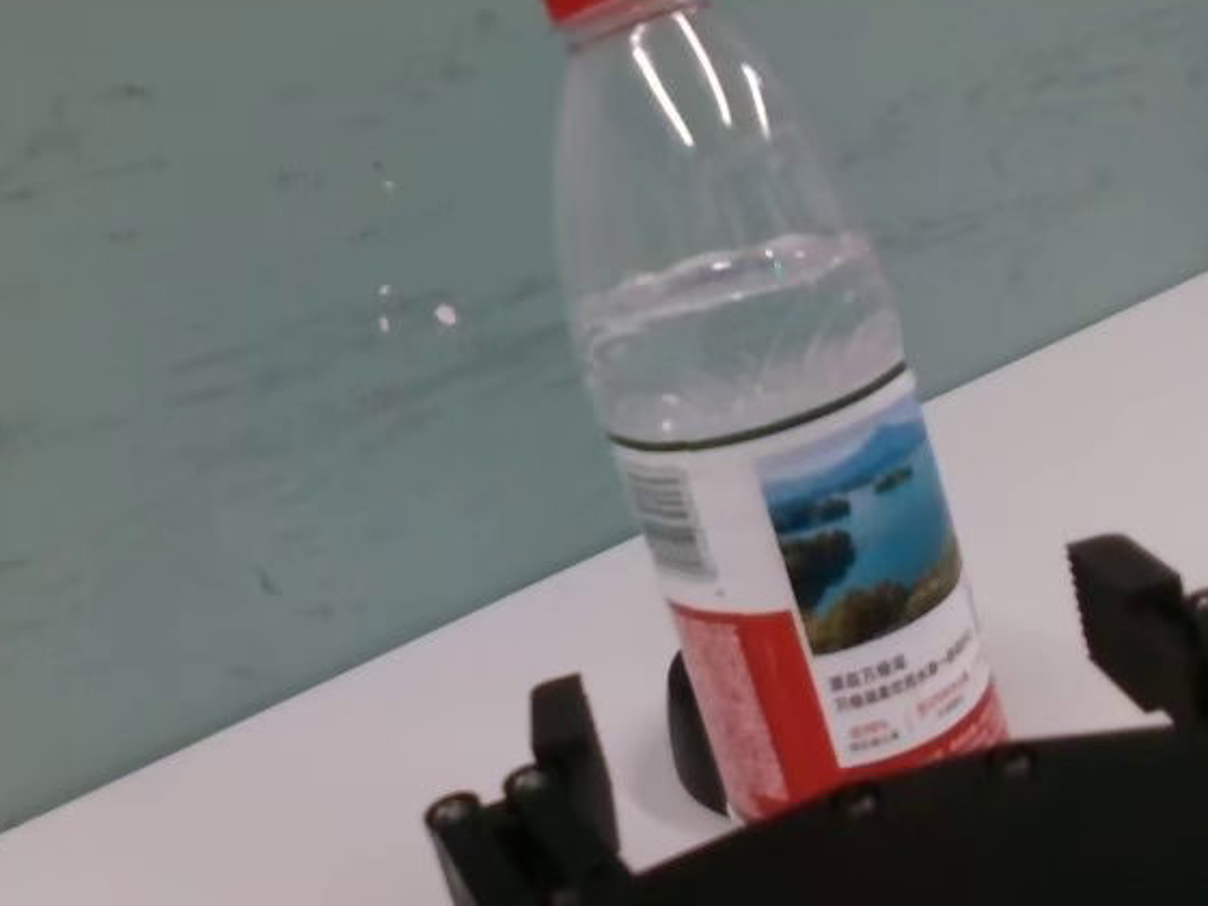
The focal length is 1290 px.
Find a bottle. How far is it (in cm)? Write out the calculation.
Position in the image: (736, 335)
Edges: (590, 387), (884, 288)
Apparent span = sqrt((884 - 590)**2 + (387 - 288)**2) = 310 px
Real span ~ 6.0 cm
Distance from the camera = focal length * real span / apparent span = 1290 * 6.0 / 310 = 25.0 cm
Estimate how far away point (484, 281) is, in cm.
54.5
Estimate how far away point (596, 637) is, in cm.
49.4
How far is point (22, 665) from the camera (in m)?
0.484
